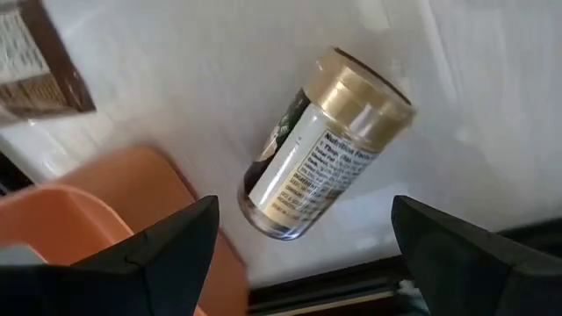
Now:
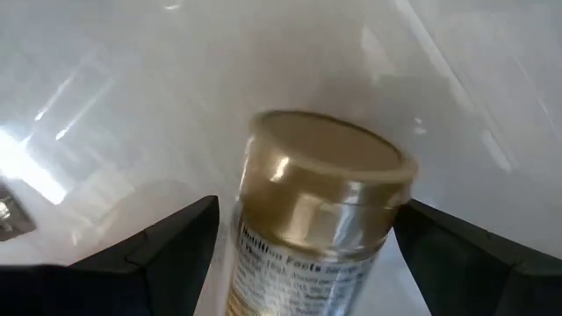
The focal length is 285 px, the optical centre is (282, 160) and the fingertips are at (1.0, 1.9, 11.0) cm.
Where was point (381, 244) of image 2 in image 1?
[380, 150]
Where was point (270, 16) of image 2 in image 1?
out of view
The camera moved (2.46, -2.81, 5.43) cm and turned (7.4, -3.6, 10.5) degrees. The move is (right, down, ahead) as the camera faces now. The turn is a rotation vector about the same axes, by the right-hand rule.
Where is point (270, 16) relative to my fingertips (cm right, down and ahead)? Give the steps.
Match in image 1: out of view, so can't triangulate
Depth ≈ 11.5 cm
Right of the camera = (x − centre x) × depth ÷ focal length = (270 − 282) × 11.5 ÷ 285 = -0.5 cm
Down from the camera = (y − centre y) × depth ÷ focal length = (16 − 160) × 11.5 ÷ 285 = -5.8 cm
Offset = (right, down, depth) − fingertips = (-0.5, -5.8, 11.5) − (1.0, 1.9, 11.0) = (-1.5, -7.7, 0.5) cm
Would closing now pinch that exact spot? no
